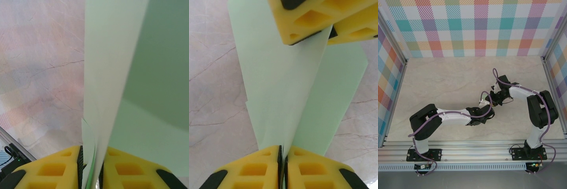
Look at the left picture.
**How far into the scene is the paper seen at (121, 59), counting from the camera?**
106 millimeters.

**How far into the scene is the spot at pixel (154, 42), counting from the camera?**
87 millimeters.

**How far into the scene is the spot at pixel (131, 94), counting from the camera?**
110 millimeters.

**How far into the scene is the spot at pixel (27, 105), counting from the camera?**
269 millimeters.

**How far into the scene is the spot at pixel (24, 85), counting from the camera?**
241 millimeters.

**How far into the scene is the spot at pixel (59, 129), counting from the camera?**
222 millimeters.

